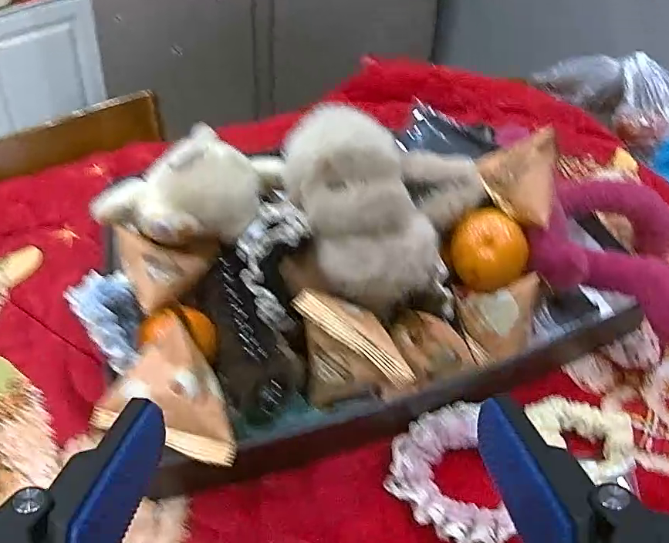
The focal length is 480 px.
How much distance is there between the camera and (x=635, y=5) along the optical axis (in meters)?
0.64

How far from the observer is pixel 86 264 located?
285mm

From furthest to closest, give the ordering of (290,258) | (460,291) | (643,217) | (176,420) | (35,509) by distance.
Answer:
(643,217) > (460,291) > (290,258) > (176,420) > (35,509)

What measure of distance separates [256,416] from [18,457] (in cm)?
13.2

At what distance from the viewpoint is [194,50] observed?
3.364 ft

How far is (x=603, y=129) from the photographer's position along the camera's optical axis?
452 millimetres

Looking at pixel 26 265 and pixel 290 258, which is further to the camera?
pixel 26 265

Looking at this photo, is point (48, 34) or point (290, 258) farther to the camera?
point (48, 34)

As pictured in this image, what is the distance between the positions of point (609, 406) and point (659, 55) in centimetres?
75.3

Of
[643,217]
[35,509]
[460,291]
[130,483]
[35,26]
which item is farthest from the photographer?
[35,26]

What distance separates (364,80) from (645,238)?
314 millimetres

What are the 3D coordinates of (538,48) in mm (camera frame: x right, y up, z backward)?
(466, 505, -923)

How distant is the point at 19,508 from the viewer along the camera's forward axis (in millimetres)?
63

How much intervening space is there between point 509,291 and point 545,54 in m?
0.93

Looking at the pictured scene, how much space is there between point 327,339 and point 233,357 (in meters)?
0.04

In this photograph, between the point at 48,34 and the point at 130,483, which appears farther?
the point at 48,34

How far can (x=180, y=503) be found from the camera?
182mm

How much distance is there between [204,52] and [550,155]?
1039 mm

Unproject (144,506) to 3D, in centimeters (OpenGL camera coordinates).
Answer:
(-8.3, -10.4, -17.8)

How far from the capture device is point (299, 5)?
103.0cm

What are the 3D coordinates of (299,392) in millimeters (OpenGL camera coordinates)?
(-17, -58, -222)

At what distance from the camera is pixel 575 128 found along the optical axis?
47.0 cm

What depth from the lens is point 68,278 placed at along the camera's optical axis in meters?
0.28
